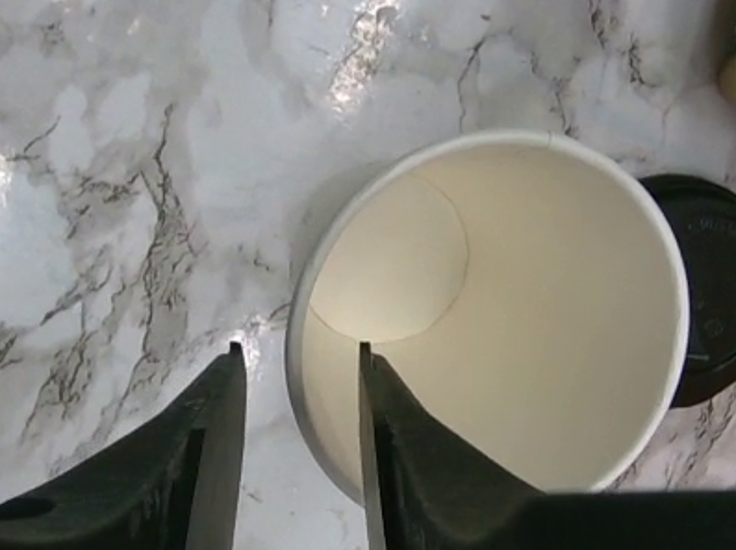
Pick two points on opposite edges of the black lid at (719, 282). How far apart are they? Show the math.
Physical size ≈ 7.6 cm
Edge pixels: (706, 182), (733, 382)
Apparent size = √((733 - 706)² + (382 - 182)²) = 202 px
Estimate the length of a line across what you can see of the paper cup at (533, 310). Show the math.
Physical size ≈ 8.6 cm
Edge pixels: (290, 320), (686, 305)
Apparent size = √((686 - 290)² + (320 - 305)²) = 396 px
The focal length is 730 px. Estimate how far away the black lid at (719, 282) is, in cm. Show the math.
Distance = focal length × physical size / apparent size = 730 × 7.6 / 202 = 27.5 cm
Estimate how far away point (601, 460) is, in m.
0.17
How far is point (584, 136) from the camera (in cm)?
26.2
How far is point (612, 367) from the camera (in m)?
0.17
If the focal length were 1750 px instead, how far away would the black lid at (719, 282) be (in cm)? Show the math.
Distance = focal length × physical size / apparent size = 1750 × 7.6 / 202 = 65.8 cm
